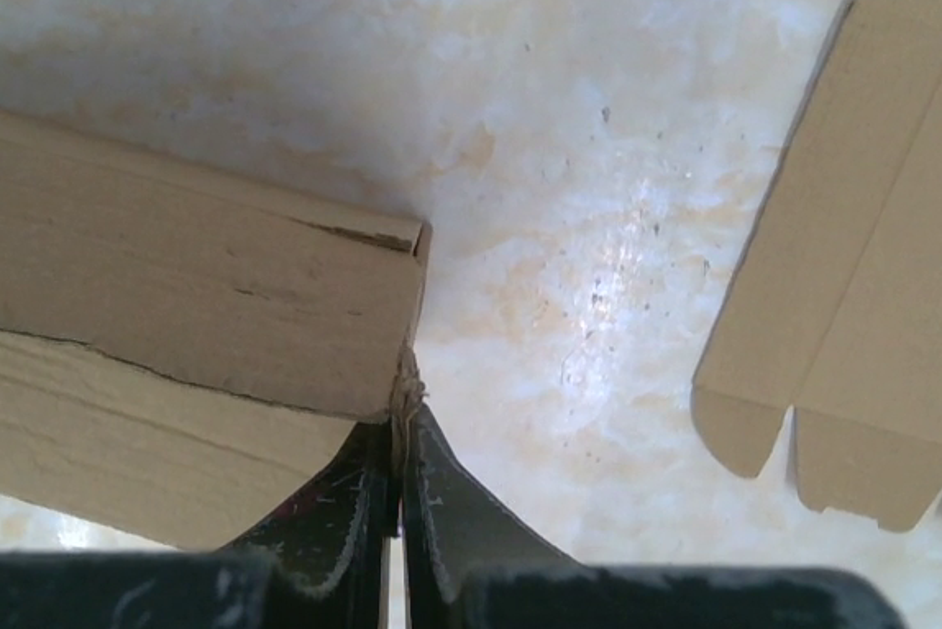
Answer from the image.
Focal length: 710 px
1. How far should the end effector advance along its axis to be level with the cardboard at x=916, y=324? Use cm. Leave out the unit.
12.5
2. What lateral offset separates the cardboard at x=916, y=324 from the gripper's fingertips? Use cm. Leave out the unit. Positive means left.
-23.6
